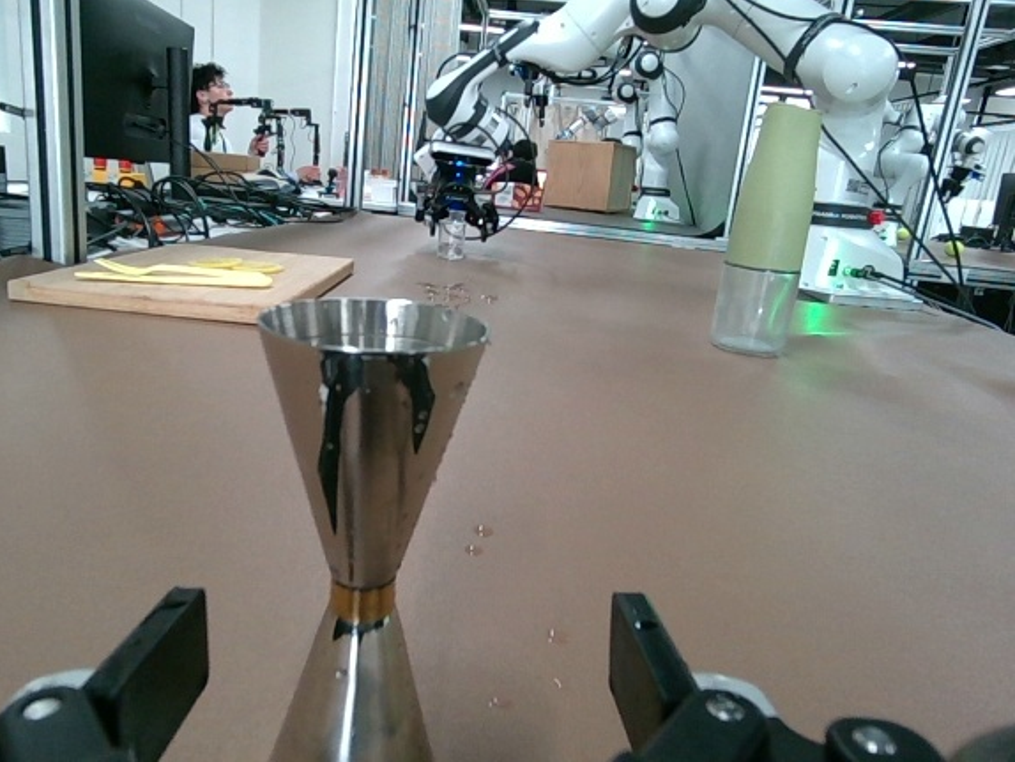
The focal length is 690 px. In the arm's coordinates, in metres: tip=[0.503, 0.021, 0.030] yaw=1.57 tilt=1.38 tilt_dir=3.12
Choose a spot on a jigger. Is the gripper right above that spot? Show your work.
Jigger: at (372, 373)
Where the gripper would land: (409, 649)
Gap right in the image ≈ -0.010 m
Gap up in the image ≈ -0.027 m (as if seen from straight overhead; perspective puts the point's pixel above the landing spot)
Image right, in the arm's axes = (cos(yaw), sin(yaw)) = (cos(1.57), sin(1.57)) = (0.001, 1.000)
Image up, in the arm's axes = (-sin(yaw), cos(yaw)) = (-1.000, 0.001)
Move = gap right × image right + gap up × image up = -0.010 × (0.001, 1.000) + (-0.027) × (-1.000, 0.001) = (0.027, -0.010) m
Goal = tip + move = (0.503, 0.021) + (0.027, -0.010) = (0.530, 0.011) m
Length of the move = √(0.027² + (-0.010)²) = 0.029 m
Lined up (within 0.02 m)? 0.029 ≥ 0.02, so no
